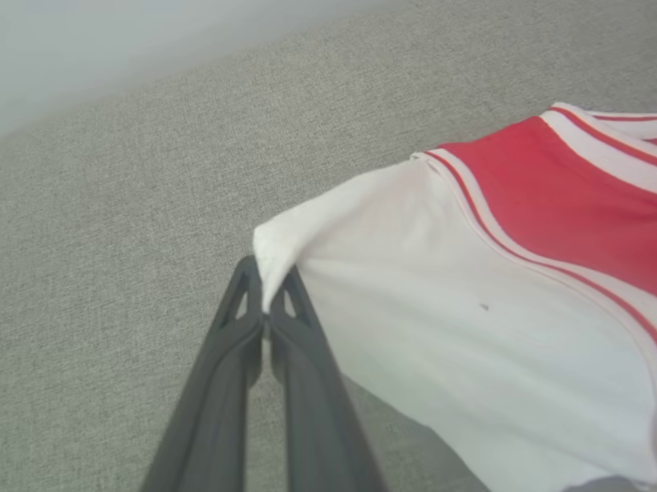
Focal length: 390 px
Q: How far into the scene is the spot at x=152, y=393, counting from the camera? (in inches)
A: Estimated at 6.9 inches.
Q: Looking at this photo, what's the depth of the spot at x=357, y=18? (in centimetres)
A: About 29.0 centimetres.
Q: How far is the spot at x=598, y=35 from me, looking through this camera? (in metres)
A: Approximately 0.251 metres.
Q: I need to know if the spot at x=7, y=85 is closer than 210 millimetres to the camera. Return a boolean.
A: False
